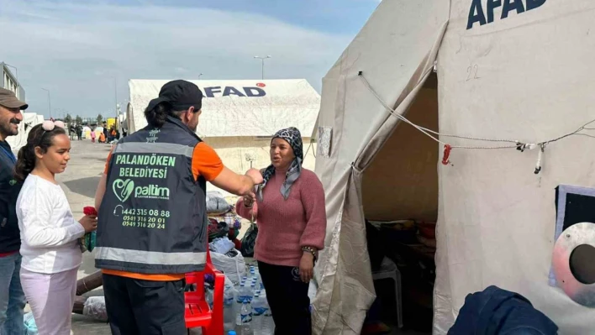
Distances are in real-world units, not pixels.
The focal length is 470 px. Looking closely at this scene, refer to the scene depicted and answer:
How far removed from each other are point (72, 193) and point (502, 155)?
12.6m

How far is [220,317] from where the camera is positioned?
11.1 ft

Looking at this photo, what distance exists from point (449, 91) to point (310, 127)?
908 cm

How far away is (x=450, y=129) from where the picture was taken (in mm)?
2877

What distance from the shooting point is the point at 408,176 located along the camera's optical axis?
20.6 feet

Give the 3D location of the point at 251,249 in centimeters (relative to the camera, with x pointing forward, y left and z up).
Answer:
(684, 67, -120)

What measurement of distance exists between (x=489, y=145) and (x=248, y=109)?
939 centimetres

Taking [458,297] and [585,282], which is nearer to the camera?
[585,282]

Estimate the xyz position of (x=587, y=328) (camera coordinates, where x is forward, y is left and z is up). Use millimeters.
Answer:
(1965, -1217, -678)

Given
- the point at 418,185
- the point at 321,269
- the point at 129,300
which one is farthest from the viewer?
the point at 418,185

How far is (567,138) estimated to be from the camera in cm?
211

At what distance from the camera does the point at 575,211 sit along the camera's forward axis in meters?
2.04

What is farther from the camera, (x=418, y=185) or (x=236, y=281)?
(x=418, y=185)

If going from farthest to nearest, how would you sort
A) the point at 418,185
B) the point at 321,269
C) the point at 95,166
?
the point at 95,166 > the point at 418,185 > the point at 321,269

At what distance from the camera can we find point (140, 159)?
7.47ft

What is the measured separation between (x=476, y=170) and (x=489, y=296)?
0.78 m

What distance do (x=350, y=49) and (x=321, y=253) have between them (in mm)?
1890

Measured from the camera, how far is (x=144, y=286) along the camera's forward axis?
7.25 feet

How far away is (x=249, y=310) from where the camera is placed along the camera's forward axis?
13.9 feet

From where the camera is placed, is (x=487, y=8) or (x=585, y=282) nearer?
(x=585, y=282)

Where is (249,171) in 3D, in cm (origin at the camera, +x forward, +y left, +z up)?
(265, 27, -2)

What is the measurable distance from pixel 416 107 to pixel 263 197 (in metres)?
2.66

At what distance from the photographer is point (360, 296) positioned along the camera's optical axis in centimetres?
403
